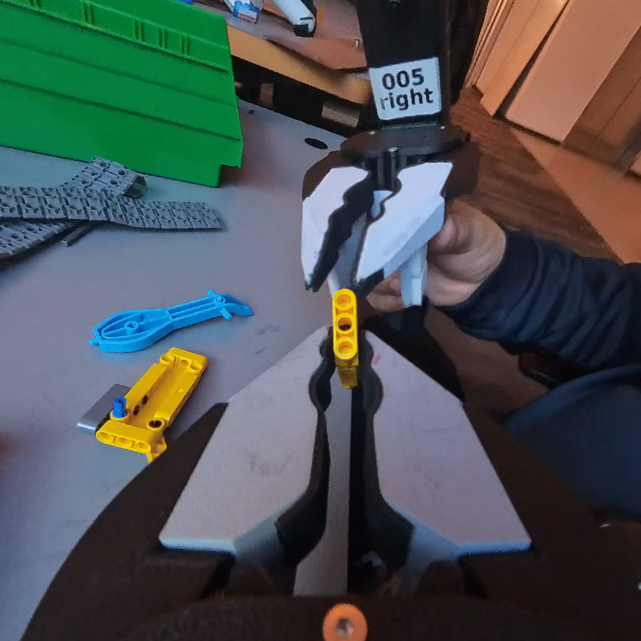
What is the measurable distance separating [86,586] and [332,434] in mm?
171

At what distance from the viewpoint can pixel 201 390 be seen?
0.725 ft

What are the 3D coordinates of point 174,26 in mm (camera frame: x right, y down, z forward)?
(-159, -320, 479)

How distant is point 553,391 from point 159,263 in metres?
0.31

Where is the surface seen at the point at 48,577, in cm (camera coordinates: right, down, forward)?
(-10.4, 9.9, 14.0)

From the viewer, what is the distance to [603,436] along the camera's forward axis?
20.2 centimetres

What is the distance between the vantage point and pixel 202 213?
1.146 feet

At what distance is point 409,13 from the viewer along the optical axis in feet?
0.68

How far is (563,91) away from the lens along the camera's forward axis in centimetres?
473.8

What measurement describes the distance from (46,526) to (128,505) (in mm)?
124

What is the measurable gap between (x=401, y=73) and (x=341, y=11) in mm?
1254

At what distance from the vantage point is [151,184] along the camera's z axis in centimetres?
37.7

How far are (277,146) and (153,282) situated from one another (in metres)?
0.33

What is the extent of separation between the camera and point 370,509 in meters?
0.07

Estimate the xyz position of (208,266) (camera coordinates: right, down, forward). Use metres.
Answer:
(-0.086, -0.038, 0.309)

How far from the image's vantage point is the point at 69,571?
5.8 centimetres

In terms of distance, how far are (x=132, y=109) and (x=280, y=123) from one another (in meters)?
0.31

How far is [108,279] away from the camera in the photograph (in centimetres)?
27.0
